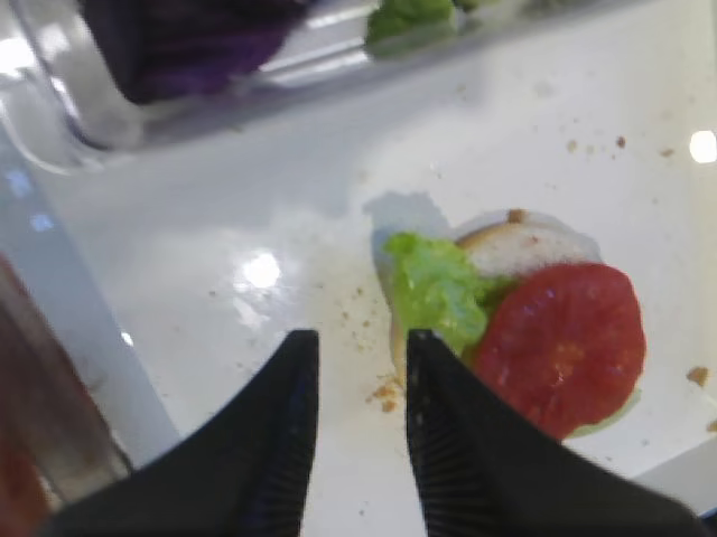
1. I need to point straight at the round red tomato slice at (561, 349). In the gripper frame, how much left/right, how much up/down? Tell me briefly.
Go 69 mm right and 33 mm down.
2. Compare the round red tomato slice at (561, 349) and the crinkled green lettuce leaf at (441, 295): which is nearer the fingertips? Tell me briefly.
The answer is the crinkled green lettuce leaf.
